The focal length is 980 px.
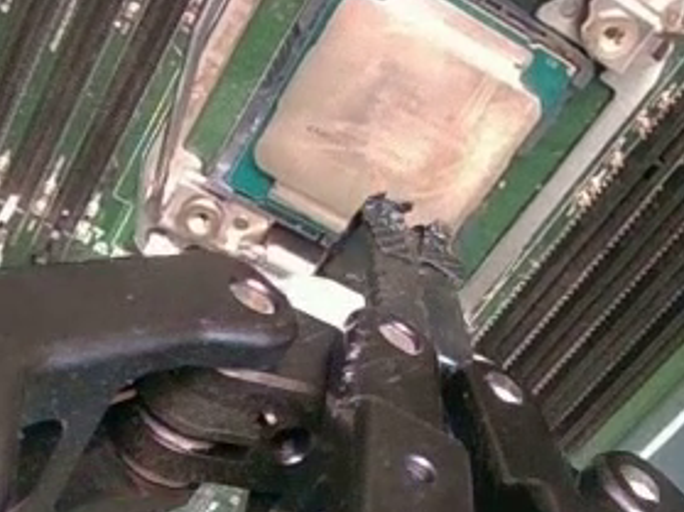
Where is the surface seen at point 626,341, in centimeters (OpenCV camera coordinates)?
(6.2, 1.9, 21.4)

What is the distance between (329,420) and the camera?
10.3 centimetres

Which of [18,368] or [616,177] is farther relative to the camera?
[616,177]

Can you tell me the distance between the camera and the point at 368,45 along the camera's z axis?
0.174m

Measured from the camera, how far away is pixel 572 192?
197 mm

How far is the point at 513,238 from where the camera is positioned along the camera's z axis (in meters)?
0.202

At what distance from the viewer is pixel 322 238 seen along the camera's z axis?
198 millimetres

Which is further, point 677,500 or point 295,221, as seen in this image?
point 295,221

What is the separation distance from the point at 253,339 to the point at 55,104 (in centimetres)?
9.9

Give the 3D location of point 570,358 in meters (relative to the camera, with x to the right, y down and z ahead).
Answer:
(0.051, 0.023, 0.216)

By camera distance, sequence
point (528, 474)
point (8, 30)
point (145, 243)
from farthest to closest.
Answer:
point (145, 243) → point (8, 30) → point (528, 474)

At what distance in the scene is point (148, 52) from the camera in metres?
0.181

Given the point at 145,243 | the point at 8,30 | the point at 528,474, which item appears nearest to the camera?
the point at 528,474

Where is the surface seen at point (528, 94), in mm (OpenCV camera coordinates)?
(33, -29, 179)

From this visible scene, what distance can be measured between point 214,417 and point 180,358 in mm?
11

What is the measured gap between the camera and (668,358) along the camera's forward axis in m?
0.216

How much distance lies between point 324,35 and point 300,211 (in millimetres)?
36

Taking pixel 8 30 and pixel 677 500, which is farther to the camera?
pixel 8 30

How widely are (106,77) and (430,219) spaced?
0.219 feet

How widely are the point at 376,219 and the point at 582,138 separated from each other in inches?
2.17

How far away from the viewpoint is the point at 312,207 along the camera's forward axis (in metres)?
0.191

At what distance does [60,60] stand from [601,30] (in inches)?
3.84

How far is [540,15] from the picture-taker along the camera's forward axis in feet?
0.581
